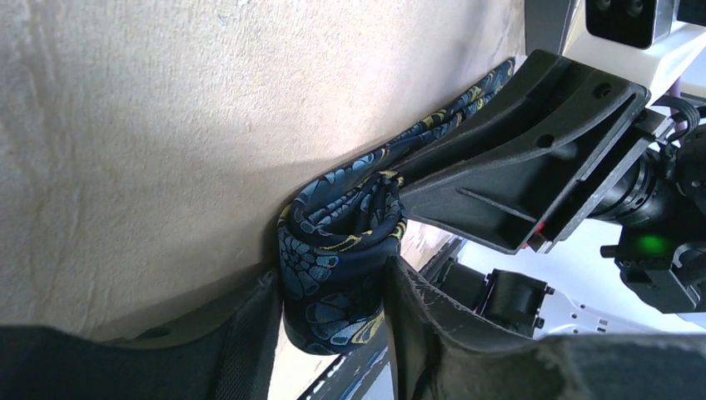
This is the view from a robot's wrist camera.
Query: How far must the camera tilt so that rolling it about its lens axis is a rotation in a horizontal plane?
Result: Around 66°
